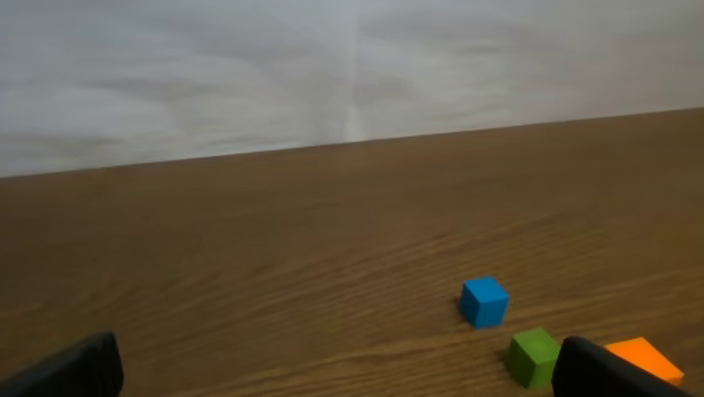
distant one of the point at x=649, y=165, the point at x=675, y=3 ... The point at x=675, y=3.
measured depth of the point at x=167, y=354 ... 319 millimetres.
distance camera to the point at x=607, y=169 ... 654 millimetres.
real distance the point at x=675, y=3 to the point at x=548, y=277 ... 654 millimetres.
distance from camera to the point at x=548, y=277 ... 424 millimetres.
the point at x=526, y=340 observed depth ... 321 millimetres.
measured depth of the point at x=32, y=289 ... 370 millimetres.
